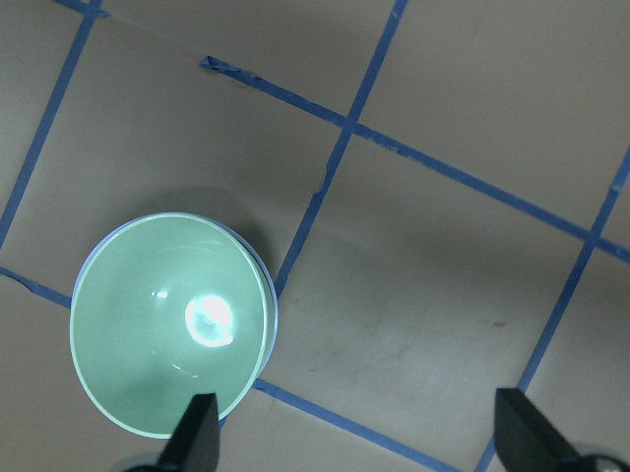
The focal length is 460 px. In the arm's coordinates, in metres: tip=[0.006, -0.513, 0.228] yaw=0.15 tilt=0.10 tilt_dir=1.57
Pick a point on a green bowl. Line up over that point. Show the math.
Green bowl: pixel (173, 319)
Going straight down, the gripper lands at: (330, 298)
Offset right in the picture ≈ -0.135 m
Offset up in the picture ≈ -0.012 m
Picture right, in the arm's axes = (cos(yaw), sin(yaw)) = (cos(0.15), sin(0.15)) = (0.989, 0.149)
Picture up, in the arm's axes = (-sin(yaw), cos(yaw)) = (-0.149, 0.989)
Move = offset right · picture right + offset up · picture up = -0.135 · (0.989, 0.149) + (-0.012) · (-0.149, 0.989) = (-0.132, -0.032) m
New position = tip + move = (0.006, -0.513) + (-0.132, -0.032) = (-0.126, -0.545) m
Length of the move = √((-0.132)² + (-0.032)²) = 0.136 m
Already lined up (within 0.02 m)? 0.136 ≥ 0.02, so no
